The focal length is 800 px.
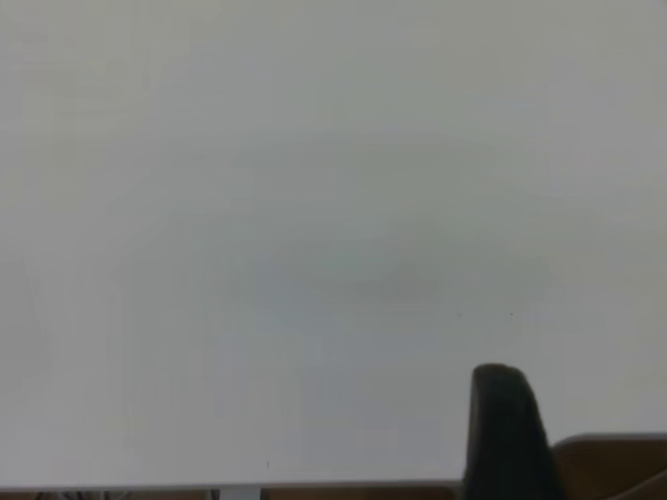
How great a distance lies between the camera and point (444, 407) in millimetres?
465

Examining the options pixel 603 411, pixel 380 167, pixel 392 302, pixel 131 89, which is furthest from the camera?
pixel 131 89

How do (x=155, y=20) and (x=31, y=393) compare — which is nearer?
(x=31, y=393)

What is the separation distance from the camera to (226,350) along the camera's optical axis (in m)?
0.49

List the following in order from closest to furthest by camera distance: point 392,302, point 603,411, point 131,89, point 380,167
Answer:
point 603,411 → point 392,302 → point 380,167 → point 131,89

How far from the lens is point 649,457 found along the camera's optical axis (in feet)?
3.98

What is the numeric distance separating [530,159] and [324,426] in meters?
0.22

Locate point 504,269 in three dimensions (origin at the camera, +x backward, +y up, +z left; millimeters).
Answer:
(-501, -12, -108)

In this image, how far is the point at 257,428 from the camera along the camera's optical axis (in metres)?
0.47

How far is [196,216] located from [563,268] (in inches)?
9.43

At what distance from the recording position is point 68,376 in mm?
492

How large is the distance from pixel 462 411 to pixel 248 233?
16.68 inches

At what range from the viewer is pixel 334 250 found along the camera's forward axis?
515mm

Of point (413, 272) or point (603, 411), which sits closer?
point (603, 411)

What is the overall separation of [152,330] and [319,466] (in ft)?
0.44

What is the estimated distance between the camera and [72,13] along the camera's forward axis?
0.61m

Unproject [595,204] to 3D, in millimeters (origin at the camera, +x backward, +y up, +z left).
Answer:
(-516, 30, -171)

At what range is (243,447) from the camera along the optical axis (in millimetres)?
467

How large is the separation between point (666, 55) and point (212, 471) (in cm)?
41.5

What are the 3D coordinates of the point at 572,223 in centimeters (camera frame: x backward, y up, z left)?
(-51.1, 1.7, -15.4)

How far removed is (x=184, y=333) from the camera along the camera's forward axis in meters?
0.50

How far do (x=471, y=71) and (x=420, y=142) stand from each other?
0.07 metres

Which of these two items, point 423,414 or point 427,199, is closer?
point 423,414
